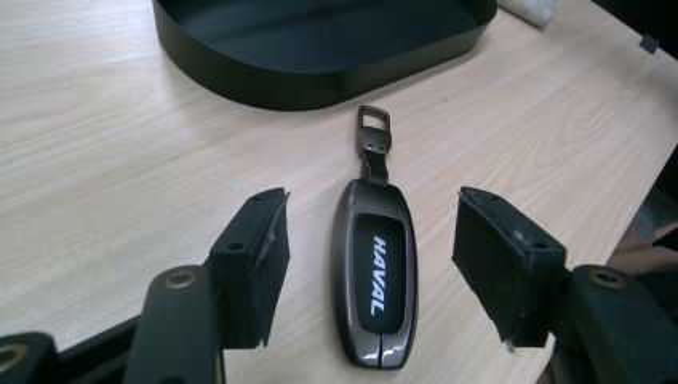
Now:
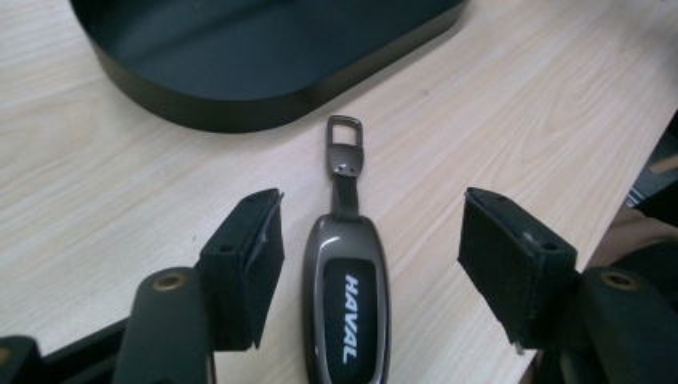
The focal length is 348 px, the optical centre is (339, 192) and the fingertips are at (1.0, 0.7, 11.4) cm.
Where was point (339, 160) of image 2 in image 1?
[370, 139]
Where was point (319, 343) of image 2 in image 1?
[349, 292]
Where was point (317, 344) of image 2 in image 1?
[347, 293]
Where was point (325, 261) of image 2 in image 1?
[357, 216]
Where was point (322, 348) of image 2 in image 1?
[352, 296]
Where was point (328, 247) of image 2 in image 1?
[360, 205]
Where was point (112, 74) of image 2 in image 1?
[168, 43]
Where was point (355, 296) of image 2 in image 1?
[383, 256]
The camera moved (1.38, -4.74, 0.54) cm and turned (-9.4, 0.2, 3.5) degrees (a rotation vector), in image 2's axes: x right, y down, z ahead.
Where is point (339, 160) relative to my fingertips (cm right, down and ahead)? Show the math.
Same point in image 1: (370, 139)
Lens distortion: small
Corrected for the turn = (370, 139) rotated by (9.4, -0.2, -3.5) degrees = (365, 77)
Shift in y = 77 - 160 = -83 px
Pixels from centre = 77 - 192 = -115 px
Depth = (focal length × move down - pixels from centre × move ahead) / shift = (348 × (-4.74) - (-115) × 0.54) / (-83) = (-1649.52 - (-62.1)) / (-83) = -1587.42 / (-83) = 19.1 cm
Right of the camera = (x - centre x) × depth / focal length = (339 - 339) × 19.1 / 348 = 0.0 cm
Down from the camera = (y - centre y) × depth / focal length = (160 - 192) × 19.1 / 348 = -1.8 cm
From the fingertips = (right, down, depth) - fingertips = (0.0, -1.8, 19.1) - (1.0, 0.7, 11.4) = (-1.0, -2.5, 7.7) cm
Between the fingers? no
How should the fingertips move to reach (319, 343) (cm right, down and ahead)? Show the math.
Same point in image 1: (349, 292)
Lens distortion: small
Corrected for the turn = (349, 292) rotated by (9.4, -0.2, -3.5) degrees = (352, 232)
Shift in y = 232 - 343 = -111 px
Pixels from centre = 232 - 192 = 40 px
Depth = (focal length × move down - pixels from centre × move ahead) / shift = (348 × (-4.74) - 40 × 0.54) / (-111) = (-1649.52 - 21.6) / (-111) = -1671.12 / (-111) = 15.1 cm
Right of the camera = (x - centre x) × depth / focal length = (319 - 339) × 15.1 / 348 = -0.9 cm
Down from the camera = (y - centre y) × depth / focal length = (343 - 192) × 15.1 / 348 = 6.6 cm
From the fingertips = (right, down, depth) - fingertips = (-0.9, 6.6, 15.1) - (1.0, 0.7, 11.4) = (-1.9, 5.9, 3.7) cm
Between the fingers? no
